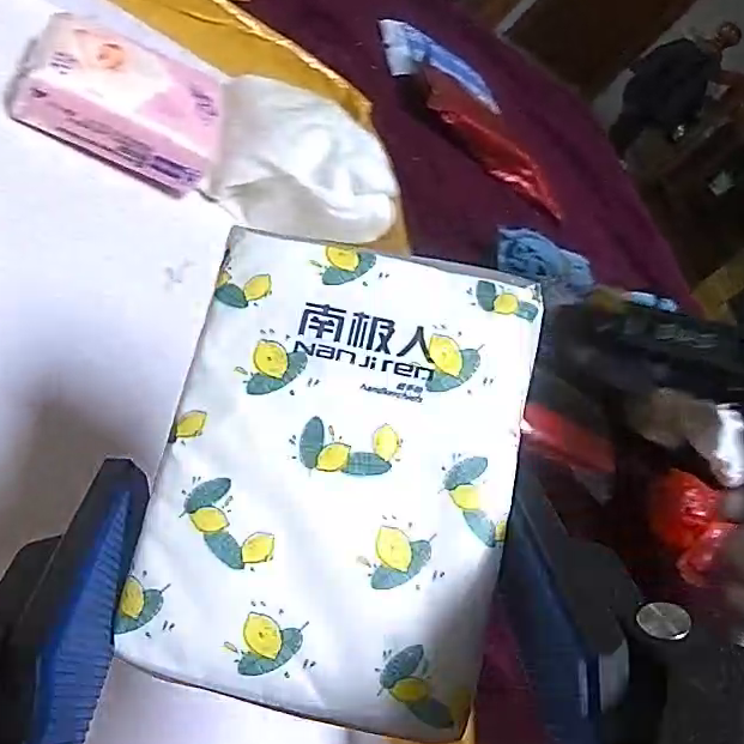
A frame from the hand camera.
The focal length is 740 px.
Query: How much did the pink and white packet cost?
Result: I can't tell its price from a photo.
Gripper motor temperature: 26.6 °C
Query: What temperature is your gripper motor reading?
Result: My gripper motor is reading 26.6 °C.
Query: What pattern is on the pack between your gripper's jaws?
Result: Yellow lemons with green leaves
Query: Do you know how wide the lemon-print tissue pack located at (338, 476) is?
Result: 5.3 cm
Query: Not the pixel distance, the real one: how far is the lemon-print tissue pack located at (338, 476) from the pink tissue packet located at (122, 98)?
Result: 18.4 cm
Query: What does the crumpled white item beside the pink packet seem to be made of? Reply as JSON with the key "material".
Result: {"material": "soft tissue or fabric"}
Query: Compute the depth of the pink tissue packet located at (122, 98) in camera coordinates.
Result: 24.8 cm
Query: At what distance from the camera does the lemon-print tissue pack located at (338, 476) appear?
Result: 10.7 cm
